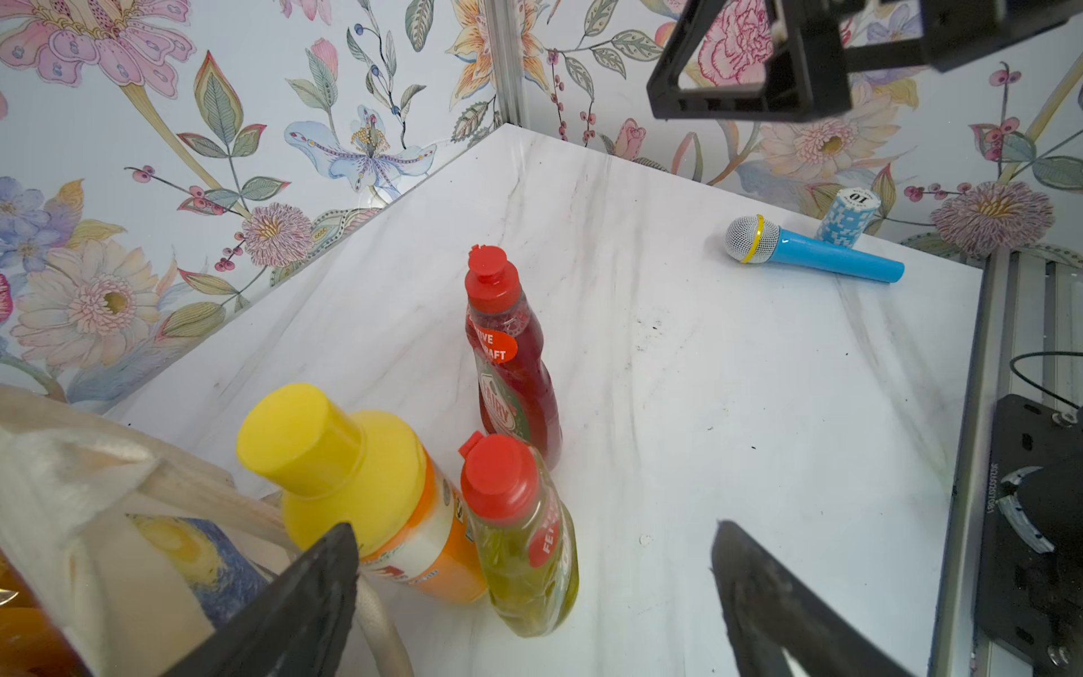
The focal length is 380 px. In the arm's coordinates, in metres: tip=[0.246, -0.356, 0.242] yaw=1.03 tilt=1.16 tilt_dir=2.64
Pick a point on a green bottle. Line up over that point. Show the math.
Green bottle: pixel (528, 545)
Spot straight below the gripper: (555, 600)
Offset right in the picture ≈ -0.009 m
Offset up in the picture ≈ 0.013 m
Picture right, in the arm's axes = (cos(yaw), sin(yaw)) = (cos(1.03), sin(1.03)) = (0.515, 0.857)
Picture up, in the arm's axes = (-sin(yaw), cos(yaw)) = (-0.857, 0.515)
Move = offset right × picture right + offset up × picture up = -0.009 × (0.515, 0.857) + 0.013 × (-0.857, 0.515) = (-0.016, -0.001) m
Goal = tip + move = (0.246, -0.356) + (-0.016, -0.001) = (0.230, -0.357) m
Length of the move = √((-0.016)² + (-0.001)²) = 0.016 m
Lined up already (within 0.02 m)? 0.016 < 0.02, so yes
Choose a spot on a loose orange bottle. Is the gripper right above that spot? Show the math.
Loose orange bottle: pixel (375, 492)
Spot straight below the gripper: (555, 600)
Offset right in the picture ≈ -0.059 m
Offset up in the picture ≈ 0.022 m
Picture right, in the arm's axes = (cos(yaw), sin(yaw)) = (cos(1.03), sin(1.03)) = (0.515, 0.857)
Picture up, in the arm's axes = (-sin(yaw), cos(yaw)) = (-0.857, 0.515)
Move = offset right × picture right + offset up × picture up = -0.059 × (0.515, 0.857) + 0.022 × (-0.857, 0.515) = (-0.049, -0.039) m
Goal = tip + move = (0.246, -0.356) + (-0.049, -0.039) = (0.197, -0.395) m
Length of the move = √((-0.049)² + (-0.039)²) = 0.063 m
Lined up (within 0.02 m)? 0.063 ≥ 0.02, so no
